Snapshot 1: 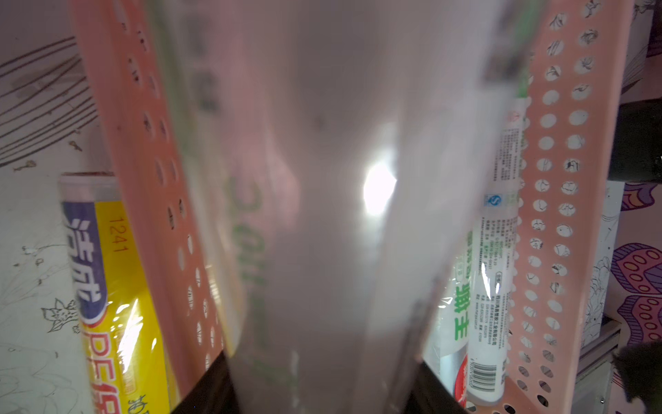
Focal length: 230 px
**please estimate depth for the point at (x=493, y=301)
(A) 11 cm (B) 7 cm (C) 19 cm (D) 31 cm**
(C)

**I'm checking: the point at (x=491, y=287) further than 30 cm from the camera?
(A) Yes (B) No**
(B)

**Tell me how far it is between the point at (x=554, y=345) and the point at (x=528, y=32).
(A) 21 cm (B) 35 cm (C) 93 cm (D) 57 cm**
(A)

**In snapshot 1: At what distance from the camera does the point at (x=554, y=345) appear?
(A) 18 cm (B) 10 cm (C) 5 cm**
(A)

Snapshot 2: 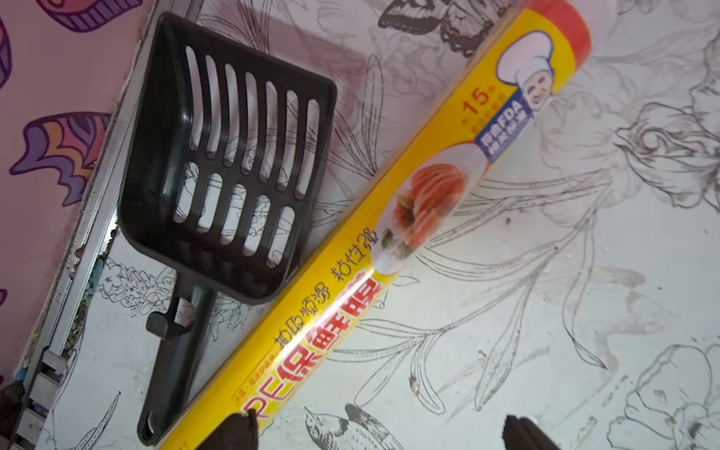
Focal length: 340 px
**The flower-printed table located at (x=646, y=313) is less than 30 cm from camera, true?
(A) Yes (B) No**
(A)

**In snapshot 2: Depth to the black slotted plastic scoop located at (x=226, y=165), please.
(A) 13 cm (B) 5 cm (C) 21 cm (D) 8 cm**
(C)

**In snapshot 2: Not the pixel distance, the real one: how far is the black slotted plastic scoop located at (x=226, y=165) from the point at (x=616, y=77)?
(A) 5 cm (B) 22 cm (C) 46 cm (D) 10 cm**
(B)

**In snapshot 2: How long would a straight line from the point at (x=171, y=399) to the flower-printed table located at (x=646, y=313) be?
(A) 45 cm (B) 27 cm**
(B)

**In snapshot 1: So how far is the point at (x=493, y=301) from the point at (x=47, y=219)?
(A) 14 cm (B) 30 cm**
(B)

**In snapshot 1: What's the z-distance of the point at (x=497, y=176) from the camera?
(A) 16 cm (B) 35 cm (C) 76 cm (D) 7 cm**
(A)

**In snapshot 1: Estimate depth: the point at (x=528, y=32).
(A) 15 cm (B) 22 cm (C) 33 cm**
(A)

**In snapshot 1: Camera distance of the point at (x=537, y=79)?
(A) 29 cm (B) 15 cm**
(B)

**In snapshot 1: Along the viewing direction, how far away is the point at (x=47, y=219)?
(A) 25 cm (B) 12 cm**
(B)

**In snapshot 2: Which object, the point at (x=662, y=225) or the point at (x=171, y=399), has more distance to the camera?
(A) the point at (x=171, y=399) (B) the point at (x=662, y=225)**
(A)

